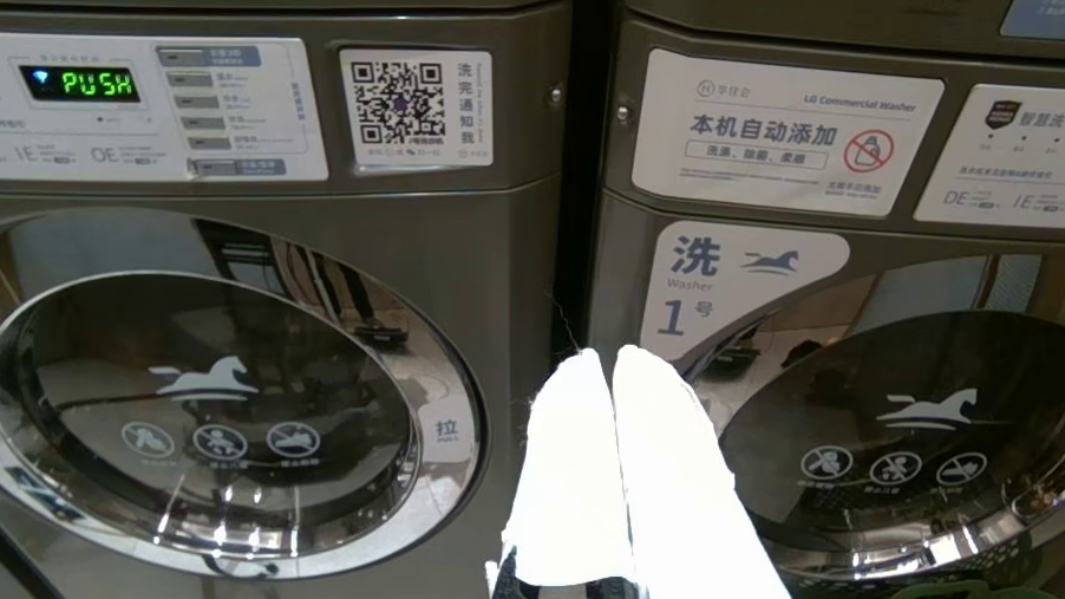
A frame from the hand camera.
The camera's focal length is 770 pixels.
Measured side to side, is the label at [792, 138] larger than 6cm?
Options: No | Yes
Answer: Yes
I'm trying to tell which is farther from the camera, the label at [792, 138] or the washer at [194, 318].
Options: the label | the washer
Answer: the washer
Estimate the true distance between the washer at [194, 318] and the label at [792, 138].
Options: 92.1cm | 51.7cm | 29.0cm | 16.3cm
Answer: 51.7cm
